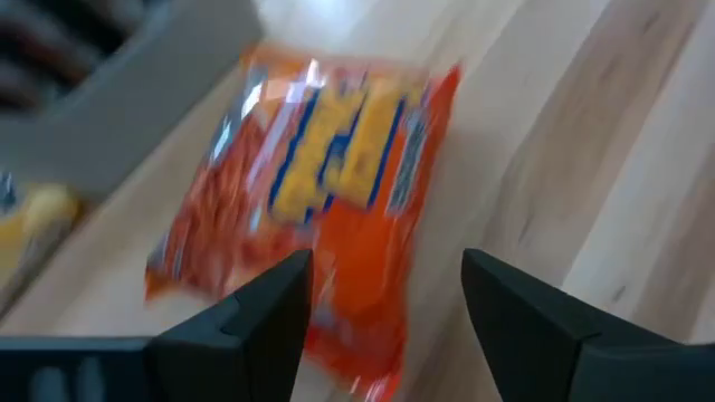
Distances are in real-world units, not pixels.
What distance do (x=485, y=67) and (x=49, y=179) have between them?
9.76 inches

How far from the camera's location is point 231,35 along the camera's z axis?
23.8 cm

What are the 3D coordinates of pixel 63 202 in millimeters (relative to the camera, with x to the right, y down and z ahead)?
(-167, -1, 202)

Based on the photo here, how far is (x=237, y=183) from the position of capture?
154mm

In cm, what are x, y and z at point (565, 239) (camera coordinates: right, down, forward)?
(9.0, 1.5, 15.8)

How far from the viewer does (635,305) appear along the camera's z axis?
141mm

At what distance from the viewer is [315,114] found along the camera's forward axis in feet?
0.546

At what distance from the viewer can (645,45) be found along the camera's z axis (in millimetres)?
194

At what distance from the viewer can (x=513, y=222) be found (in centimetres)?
16.6

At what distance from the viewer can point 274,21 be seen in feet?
0.877

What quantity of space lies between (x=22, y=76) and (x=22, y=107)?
0.014 m

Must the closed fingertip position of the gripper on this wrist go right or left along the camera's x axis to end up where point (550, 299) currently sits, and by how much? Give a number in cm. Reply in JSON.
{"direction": "right", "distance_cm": 2.9}

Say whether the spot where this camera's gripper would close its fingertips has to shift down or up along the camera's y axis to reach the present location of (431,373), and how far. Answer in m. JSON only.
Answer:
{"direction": "down", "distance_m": 0.049}

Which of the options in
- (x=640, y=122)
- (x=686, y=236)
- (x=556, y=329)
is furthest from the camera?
(x=640, y=122)

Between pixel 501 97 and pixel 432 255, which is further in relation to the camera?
pixel 501 97

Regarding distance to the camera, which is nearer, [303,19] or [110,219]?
[110,219]

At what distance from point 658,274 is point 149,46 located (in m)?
0.268

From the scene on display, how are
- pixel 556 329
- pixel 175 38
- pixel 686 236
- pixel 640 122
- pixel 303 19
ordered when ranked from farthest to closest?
pixel 303 19 → pixel 175 38 → pixel 640 122 → pixel 686 236 → pixel 556 329

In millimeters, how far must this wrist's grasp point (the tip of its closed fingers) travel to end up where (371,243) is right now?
29

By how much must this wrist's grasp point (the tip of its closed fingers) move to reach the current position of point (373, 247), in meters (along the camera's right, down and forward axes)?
(-0.005, -0.003, 0.028)

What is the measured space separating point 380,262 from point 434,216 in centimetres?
5.1

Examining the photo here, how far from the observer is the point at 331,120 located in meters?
0.164

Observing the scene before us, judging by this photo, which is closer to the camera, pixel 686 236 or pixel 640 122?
pixel 686 236

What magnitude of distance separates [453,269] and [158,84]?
19.6cm

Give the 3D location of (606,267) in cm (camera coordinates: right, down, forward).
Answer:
(10.2, 2.6, 14.9)

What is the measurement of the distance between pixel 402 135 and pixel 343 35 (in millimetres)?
127

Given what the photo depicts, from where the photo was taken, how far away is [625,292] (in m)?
0.144
